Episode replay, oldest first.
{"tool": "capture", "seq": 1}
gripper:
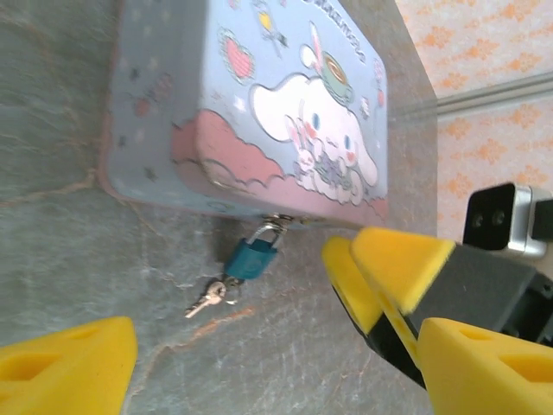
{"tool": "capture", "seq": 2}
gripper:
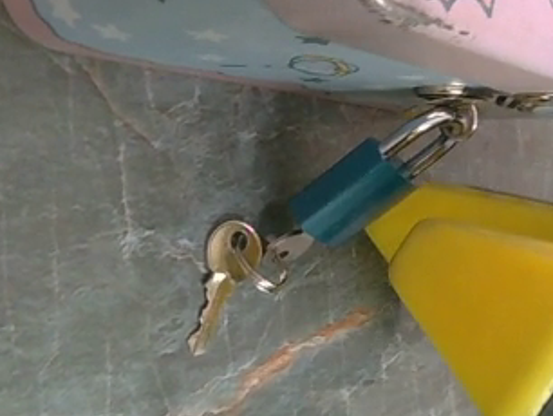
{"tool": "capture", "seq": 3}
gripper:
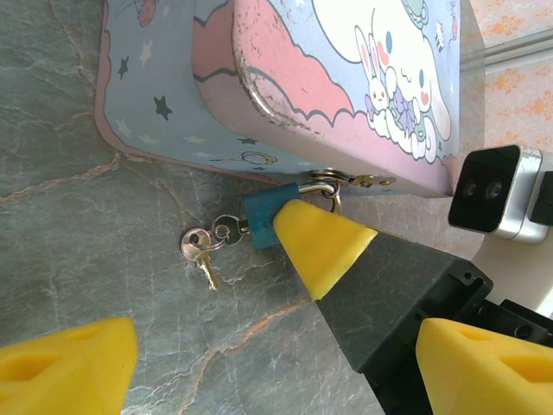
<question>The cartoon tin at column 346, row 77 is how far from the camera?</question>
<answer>96 mm</answer>
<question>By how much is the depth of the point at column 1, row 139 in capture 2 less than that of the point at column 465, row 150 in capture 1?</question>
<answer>633 mm</answer>
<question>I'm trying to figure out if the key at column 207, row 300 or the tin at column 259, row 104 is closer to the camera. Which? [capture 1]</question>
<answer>the tin</answer>
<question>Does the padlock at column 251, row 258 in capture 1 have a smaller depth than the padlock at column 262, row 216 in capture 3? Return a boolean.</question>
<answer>false</answer>
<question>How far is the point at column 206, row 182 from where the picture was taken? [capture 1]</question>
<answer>114 mm</answer>
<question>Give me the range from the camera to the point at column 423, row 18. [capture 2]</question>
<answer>82 mm</answer>
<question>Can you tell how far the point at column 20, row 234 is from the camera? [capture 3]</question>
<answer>100 mm</answer>
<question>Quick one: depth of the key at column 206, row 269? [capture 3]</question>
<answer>151 mm</answer>
